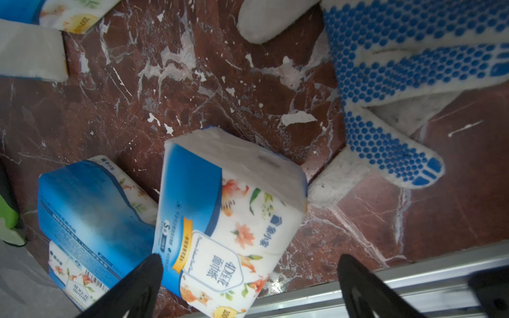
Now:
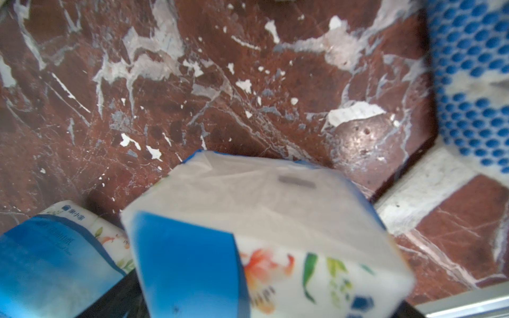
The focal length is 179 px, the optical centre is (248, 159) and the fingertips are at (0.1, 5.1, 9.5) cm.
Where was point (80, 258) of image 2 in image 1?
[108, 194]
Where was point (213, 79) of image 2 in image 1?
[212, 84]
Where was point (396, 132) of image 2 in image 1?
[324, 134]
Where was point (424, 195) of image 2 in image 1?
[340, 181]
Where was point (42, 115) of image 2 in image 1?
[100, 93]
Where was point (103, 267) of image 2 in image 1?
[121, 203]
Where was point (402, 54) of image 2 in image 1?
[325, 84]
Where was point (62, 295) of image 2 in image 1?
[95, 212]
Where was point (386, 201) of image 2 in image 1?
[316, 182]
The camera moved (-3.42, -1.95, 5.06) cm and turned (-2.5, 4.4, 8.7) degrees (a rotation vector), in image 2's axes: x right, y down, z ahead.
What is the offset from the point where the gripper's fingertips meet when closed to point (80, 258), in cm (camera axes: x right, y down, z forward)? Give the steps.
Match in image 1: (108, 194)
Lens distortion: small
Without the rotation = (108, 194) rotated by (2.5, -4.4, -8.7) degrees = (93, 211)
Disparity in y = 211 − 258 = -47 px
Pixels from centre = 211 − 159 = 52 px
Depth = (focal length × move down − pixels from centre × move ahead) ÷ disparity = (179 × (-1.95) − 52 × 5.06) ÷ (-47) = (-349.05 − 263.12) ÷ (-47) = -612.17 ÷ (-47) = 13.0 cm
Right of the camera ≈ -12.2 cm
Down from the camera ≈ 6.7 cm
From the fingertips = (right, down, depth) − fingertips = (-12.2, 6.7, 13.0) − (0.1, 5.1, 9.5) = (-12.3, 1.6, 3.5) cm
Between the fingers? no
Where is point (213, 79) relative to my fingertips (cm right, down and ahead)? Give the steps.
Match in image 1: (212, 84)
Lens distortion: small
Without the rotation = (212, 84) rotated by (2.5, -4.4, -8.7) degrees = (185, 81)
Disparity in x = 185 − 213 = -28 px
Pixels from centre = 185 − 248 = -63 px
Depth = (focal length × move right − pixels from centre × move ahead) ÷ disparity = (179 × (-3.42) − (-63) × 5.06) ÷ (-28) = (-612.18 − (-318.78)) ÷ (-28) = -293.4 ÷ (-28) = 10.5 cm
Right of the camera ≈ -2.1 cm
Down from the camera ≈ -4.4 cm
From the fingertips = (right, down, depth) − fingertips = (-2.1, -4.4, 10.5) − (0.1, 5.1, 9.5) = (-2.2, -9.5, 1.0) cm
Between the fingers? no
